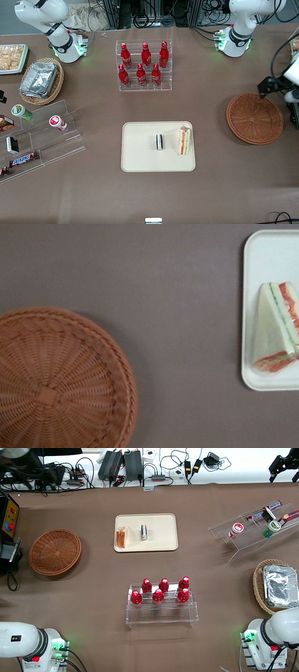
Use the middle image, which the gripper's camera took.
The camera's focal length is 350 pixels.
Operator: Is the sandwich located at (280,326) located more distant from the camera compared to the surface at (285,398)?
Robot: no
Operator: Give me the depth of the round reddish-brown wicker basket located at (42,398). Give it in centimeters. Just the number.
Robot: 56.7
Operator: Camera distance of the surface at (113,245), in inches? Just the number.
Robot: 22.5
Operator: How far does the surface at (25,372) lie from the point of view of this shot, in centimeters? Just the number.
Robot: 56.2
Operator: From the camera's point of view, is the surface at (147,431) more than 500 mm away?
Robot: yes
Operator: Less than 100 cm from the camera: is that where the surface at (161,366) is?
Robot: yes
